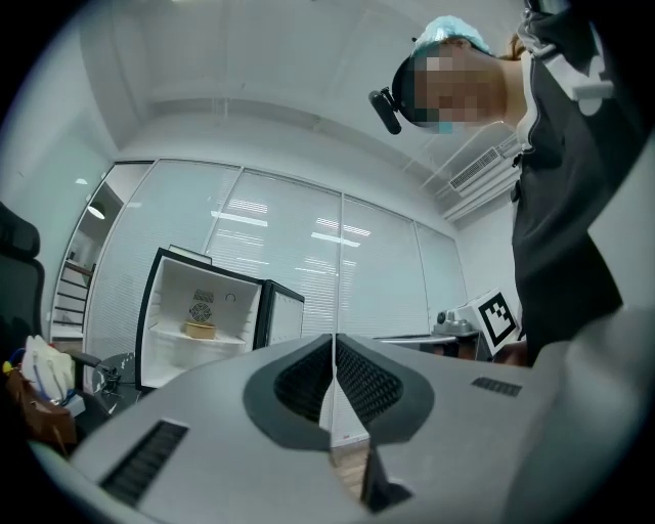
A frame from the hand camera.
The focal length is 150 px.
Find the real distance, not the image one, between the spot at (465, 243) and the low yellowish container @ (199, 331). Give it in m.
approx. 3.545 meters
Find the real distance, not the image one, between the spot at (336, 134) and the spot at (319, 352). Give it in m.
approx. 2.719 meters
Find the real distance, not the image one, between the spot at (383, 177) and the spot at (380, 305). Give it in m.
approx. 1.819 meters
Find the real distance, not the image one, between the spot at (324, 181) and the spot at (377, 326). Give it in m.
approx. 1.582 meters
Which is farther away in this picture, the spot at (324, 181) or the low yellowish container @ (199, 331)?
the spot at (324, 181)
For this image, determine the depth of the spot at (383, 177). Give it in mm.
approx. 2058 millimeters
